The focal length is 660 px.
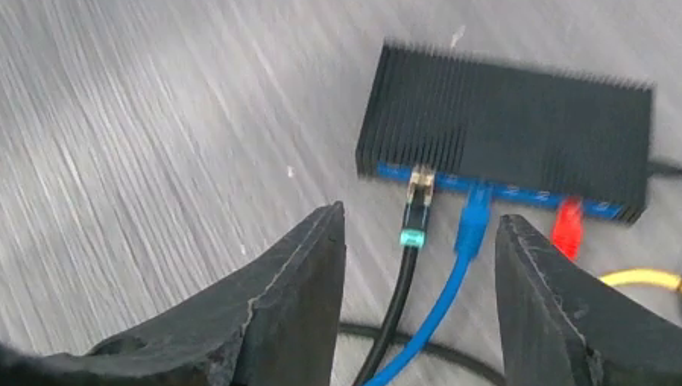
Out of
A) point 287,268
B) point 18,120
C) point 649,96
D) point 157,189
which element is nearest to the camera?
point 287,268

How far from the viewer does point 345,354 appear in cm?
31.3

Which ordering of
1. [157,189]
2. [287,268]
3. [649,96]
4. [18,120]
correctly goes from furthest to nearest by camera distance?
1. [18,120]
2. [157,189]
3. [649,96]
4. [287,268]

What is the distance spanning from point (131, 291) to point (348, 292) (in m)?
0.106

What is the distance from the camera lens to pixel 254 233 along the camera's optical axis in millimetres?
338

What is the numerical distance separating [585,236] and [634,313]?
246mm

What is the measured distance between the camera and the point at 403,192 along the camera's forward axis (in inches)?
13.17

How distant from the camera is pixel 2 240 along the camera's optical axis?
35.4 cm

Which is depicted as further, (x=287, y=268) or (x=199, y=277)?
(x=199, y=277)

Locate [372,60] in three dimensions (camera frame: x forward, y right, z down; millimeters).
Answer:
(362, 18, -74)

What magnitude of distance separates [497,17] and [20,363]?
0.355 metres

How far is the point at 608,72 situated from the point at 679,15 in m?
0.058

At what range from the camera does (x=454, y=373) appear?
0.998 feet

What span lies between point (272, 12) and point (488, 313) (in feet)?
0.676

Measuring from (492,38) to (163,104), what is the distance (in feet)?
0.605

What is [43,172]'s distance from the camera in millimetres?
364

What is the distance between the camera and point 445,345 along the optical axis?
0.306 meters

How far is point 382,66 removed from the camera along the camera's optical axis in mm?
329

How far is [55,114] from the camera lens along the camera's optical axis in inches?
14.73

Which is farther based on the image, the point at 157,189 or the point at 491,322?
the point at 157,189

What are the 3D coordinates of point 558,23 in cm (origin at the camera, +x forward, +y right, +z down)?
(35.6, 12.3, -9.6)

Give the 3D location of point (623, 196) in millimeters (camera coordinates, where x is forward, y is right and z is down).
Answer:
(293, 132, 2)

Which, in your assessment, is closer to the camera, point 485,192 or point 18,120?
point 485,192
